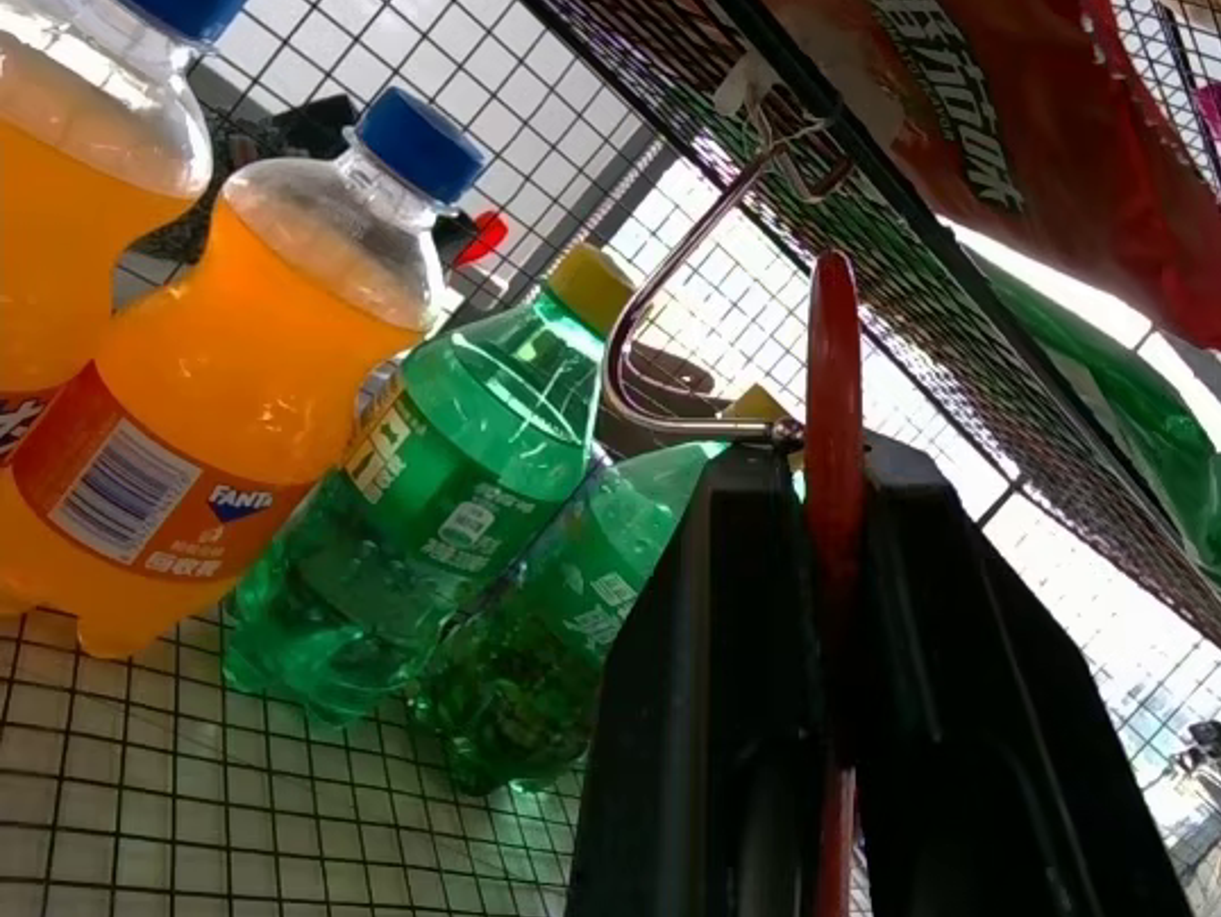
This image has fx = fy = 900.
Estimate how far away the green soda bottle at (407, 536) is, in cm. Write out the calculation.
True size: about 15.4 cm
Edges: (290, 695), (609, 262)
Apparent size = sqrt((609 - 290)^2 + (695 - 262)^2) = 538 px
Distance = focal length * true size / apparent size = 900 * 15.4 / 538 = 25.8 cm
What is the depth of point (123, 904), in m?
0.182
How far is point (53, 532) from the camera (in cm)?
20.4
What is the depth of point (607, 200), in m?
0.776
